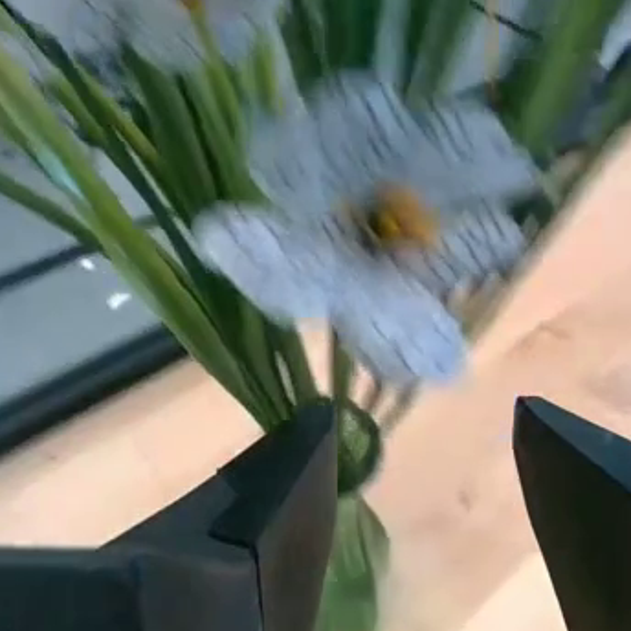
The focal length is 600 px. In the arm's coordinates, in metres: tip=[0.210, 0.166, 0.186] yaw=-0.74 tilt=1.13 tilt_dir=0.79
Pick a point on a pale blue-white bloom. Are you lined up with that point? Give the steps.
Pale blue-white bloom: at (367, 226)
Spot straight below the gripper: (426, 434)
Gap right in the image: about -0.015 m
Gap up in the image: about -0.001 m
Image right, in the arm's axes = (cos(yaw), sin(yaw)) = (cos(-0.74), sin(-0.74)) = (0.738, -0.674)
Image up, in the arm's axes = (-sin(yaw), cos(yaw)) = (0.674, 0.738)
Move = gap right * image right + gap up * image up = -0.015 * (0.738, -0.674) + (-0.001) * (0.674, 0.738) = (-0.012, 0.009) m
Target = tip + move = (0.210, 0.166) + (-0.012, 0.009) = (0.198, 0.175) m
Distance to move = sqrt((-0.012)^2 + 0.009^2) = 0.015 m
Lined up (within 0.02 m)? 0.015 < 0.02, so yes
